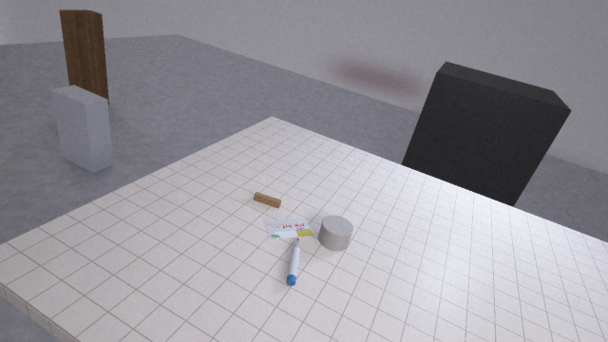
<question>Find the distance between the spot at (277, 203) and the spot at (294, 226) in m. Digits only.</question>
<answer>0.065</answer>
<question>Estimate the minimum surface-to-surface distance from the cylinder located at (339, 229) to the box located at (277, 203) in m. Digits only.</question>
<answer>0.102</answer>
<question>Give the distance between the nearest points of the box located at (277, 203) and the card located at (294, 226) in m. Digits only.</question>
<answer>0.034</answer>
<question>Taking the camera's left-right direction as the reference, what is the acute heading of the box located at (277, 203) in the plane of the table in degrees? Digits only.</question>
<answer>16</answer>
